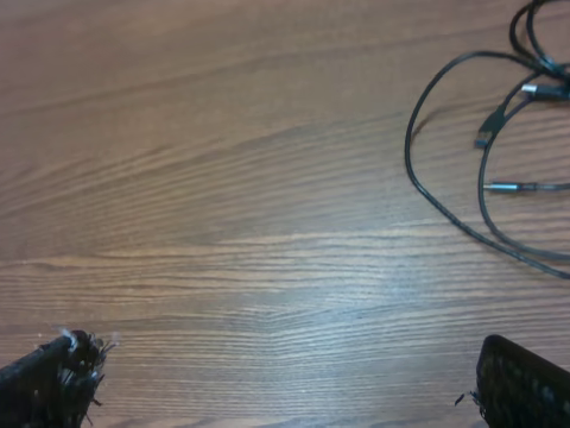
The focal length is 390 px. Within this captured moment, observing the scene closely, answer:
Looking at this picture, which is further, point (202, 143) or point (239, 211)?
point (202, 143)

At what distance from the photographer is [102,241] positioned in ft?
1.403

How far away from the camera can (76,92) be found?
507 millimetres

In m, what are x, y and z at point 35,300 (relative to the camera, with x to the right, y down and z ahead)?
(-0.274, 0.095, 0.425)

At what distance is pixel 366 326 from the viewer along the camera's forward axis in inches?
13.32

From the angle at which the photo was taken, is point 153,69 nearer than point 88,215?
No

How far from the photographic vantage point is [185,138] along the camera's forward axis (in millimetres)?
444

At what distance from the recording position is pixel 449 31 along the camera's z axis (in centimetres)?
40.7

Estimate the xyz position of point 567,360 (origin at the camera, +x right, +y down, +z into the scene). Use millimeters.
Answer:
(221, 115, 296)

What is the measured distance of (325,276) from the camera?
1.180 feet

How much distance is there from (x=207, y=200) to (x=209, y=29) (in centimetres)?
23.2

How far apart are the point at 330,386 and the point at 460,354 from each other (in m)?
0.111

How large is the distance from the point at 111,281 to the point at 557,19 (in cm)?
53.6

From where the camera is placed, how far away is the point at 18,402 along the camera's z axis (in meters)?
0.069

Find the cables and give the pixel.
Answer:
(533,187)

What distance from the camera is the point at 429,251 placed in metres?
0.345

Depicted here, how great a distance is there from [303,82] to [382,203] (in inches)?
6.59

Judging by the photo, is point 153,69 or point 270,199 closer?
point 270,199
